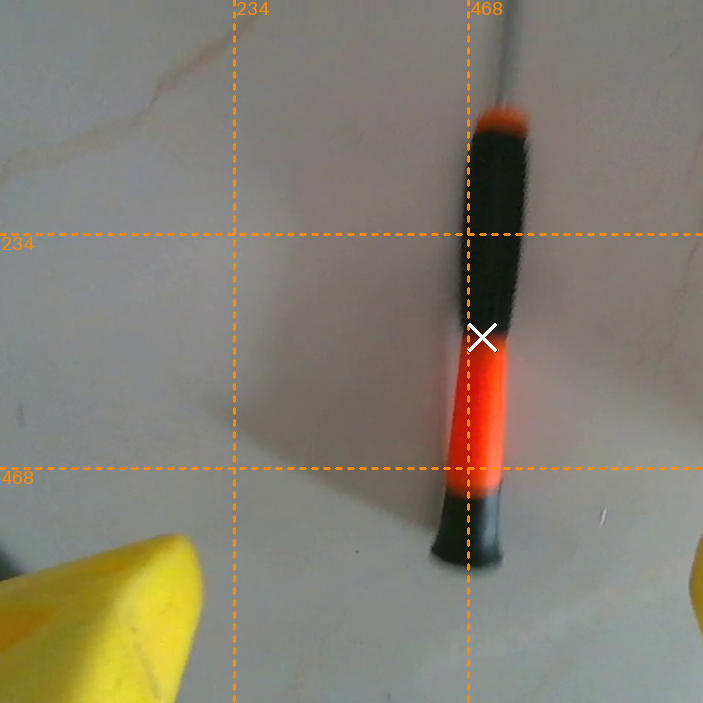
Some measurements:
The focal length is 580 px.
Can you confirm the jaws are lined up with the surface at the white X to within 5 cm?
yep
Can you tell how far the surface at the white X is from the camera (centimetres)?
12.0 cm
